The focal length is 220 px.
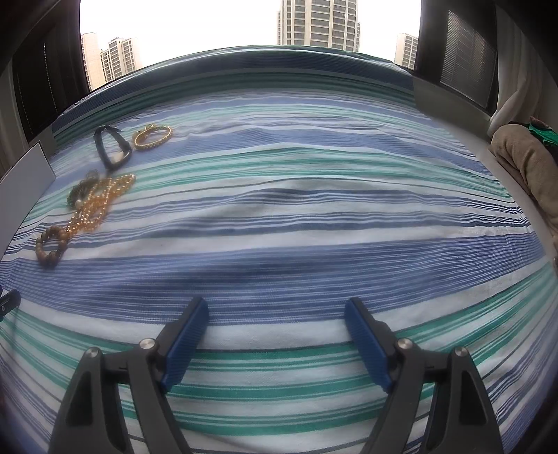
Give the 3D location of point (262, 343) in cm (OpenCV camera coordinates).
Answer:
(-0.8, 5.4, 10.5)

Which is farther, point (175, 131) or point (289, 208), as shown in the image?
point (175, 131)

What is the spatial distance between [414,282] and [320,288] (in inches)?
2.72

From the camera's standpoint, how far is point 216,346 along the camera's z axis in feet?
0.335

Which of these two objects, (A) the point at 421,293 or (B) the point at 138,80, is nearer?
(A) the point at 421,293

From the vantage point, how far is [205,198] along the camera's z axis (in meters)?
0.175

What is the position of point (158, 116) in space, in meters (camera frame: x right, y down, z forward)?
(-0.259, -0.274, 0.359)

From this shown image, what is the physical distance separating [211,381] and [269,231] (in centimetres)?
10.4

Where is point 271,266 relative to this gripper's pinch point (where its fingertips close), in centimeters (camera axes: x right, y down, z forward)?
(-0.4, -2.1, 0.5)

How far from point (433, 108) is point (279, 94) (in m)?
0.518

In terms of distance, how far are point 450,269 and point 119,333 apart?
0.243 m

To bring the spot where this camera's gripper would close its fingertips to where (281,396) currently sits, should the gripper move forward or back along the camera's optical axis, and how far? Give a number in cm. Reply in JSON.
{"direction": "back", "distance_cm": 4.3}

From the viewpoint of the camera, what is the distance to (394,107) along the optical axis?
420 millimetres

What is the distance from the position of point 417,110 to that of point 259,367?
722mm

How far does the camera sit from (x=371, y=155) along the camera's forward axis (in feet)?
0.748

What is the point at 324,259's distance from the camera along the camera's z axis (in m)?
0.138

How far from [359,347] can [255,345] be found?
53 mm

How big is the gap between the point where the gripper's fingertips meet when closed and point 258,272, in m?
0.022

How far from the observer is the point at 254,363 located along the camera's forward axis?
0.098 m

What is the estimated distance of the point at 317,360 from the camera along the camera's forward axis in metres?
0.099

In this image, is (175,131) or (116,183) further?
(175,131)

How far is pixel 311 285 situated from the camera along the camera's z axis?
0.127 meters

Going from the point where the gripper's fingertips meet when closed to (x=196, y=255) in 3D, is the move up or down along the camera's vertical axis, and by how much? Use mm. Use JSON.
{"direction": "up", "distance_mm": 27}

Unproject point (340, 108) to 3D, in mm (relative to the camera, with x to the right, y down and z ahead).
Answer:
(123, -258, 348)

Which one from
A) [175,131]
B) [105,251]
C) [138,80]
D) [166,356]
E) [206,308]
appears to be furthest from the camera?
[138,80]

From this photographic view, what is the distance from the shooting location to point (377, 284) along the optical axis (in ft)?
0.414

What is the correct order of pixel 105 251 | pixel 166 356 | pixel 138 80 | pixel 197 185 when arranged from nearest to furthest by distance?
pixel 166 356, pixel 105 251, pixel 197 185, pixel 138 80
